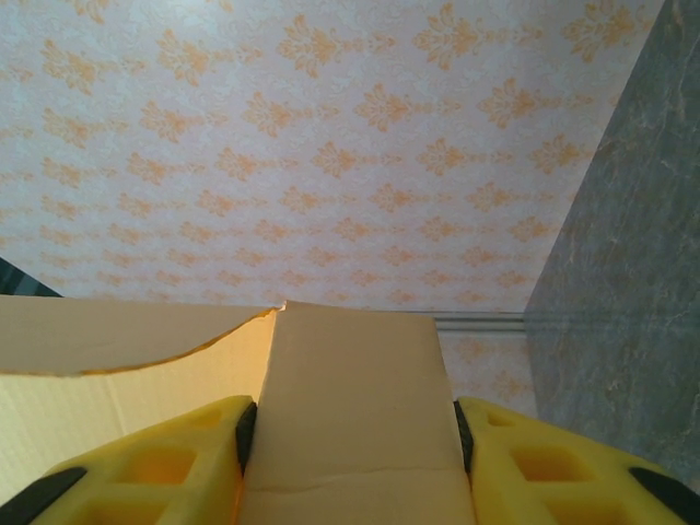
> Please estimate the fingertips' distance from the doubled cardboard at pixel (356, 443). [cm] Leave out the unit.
1.4
